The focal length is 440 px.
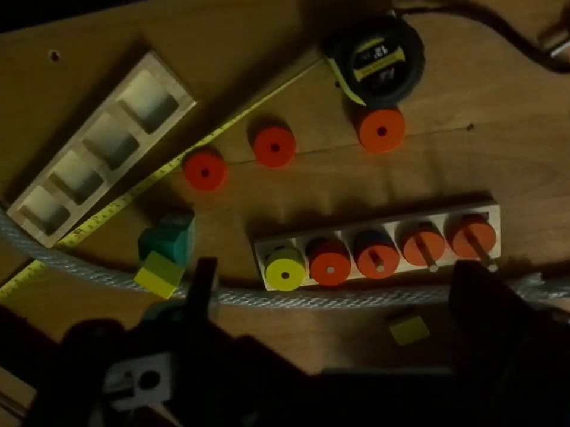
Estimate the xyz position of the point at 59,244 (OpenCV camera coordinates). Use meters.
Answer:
(-0.236, 0.032, 0.440)

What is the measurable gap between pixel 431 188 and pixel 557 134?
103 mm

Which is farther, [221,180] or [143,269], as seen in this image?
[221,180]

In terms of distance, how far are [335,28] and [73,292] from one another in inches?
15.05

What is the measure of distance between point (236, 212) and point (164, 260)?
83 millimetres

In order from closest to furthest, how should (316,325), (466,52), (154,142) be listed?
(466,52), (154,142), (316,325)

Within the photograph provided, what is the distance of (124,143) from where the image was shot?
15.34 inches

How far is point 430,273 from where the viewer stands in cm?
42.8

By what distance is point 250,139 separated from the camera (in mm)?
379

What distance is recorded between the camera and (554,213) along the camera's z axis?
0.40 meters

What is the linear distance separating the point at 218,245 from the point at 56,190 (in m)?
0.17

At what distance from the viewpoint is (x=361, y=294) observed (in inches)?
16.85

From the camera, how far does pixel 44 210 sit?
42.6cm

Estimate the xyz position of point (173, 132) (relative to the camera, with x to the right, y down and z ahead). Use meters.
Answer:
(-0.100, -0.072, 0.383)

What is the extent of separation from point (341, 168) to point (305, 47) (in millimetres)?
105

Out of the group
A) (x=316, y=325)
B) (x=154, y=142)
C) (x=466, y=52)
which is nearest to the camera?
(x=466, y=52)

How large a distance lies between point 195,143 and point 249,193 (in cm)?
6.7

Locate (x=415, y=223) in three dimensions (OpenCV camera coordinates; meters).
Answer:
(0.114, 0.009, 0.394)

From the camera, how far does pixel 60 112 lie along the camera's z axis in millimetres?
383

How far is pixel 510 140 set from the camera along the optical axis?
14.65 inches

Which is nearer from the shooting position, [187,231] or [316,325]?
[187,231]

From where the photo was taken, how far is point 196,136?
0.38 metres

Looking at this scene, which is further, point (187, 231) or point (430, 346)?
point (430, 346)
